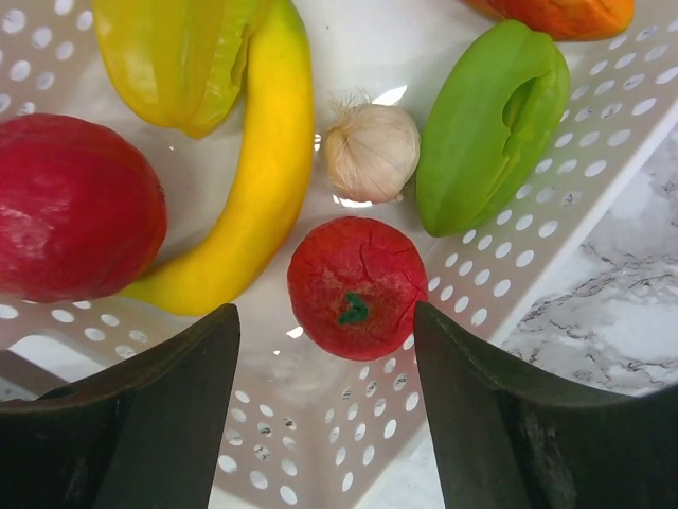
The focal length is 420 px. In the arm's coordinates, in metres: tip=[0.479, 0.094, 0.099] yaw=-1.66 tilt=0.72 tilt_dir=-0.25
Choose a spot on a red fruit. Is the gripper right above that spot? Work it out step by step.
Red fruit: pixel (83, 214)
Spot straight below the gripper: (320, 300)
Error right in the picture ≈ -0.082 m
Error up in the picture ≈ 0.036 m
Picture right, in the arm's axes = (cos(yaw), sin(yaw)) = (cos(-1.66), sin(-1.66)) = (-0.089, -0.996)
Picture up, in the arm's axes = (-sin(yaw), cos(yaw)) = (0.996, -0.089)
Move = error right × picture right + error up × picture up = -0.082 × (-0.089, -0.996) + 0.036 × (0.996, -0.089) = (0.043, 0.078) m
New position = tip + move = (0.479, 0.094) + (0.043, 0.078) = (0.522, 0.172) m
Length of the move = √(0.043² + 0.078²) = 0.089 m
Lined up (within 0.02 m)? 0.089 ≥ 0.02, so no
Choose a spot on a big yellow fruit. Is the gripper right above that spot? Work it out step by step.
Big yellow fruit: pixel (208, 276)
Spot straight below the gripper: (320, 300)
Error right in the picture ≈ -0.049 m
Error up in the picture ≈ 0.006 m
Picture right, in the arm's axes = (cos(yaw), sin(yaw)) = (cos(-1.66), sin(-1.66)) = (-0.089, -0.996)
Picture up, in the arm's axes = (-sin(yaw), cos(yaw)) = (0.996, -0.089)
Move = error right × picture right + error up × picture up = -0.049 × (-0.089, -0.996) + 0.006 × (0.996, -0.089) = (0.010, 0.048) m
New position = tip + move = (0.479, 0.094) + (0.010, 0.048) = (0.489, 0.142) m
Length of the move = √(0.010² + 0.048²) = 0.049 m
Lined up (within 0.02 m)? 0.049 ≥ 0.02, so no
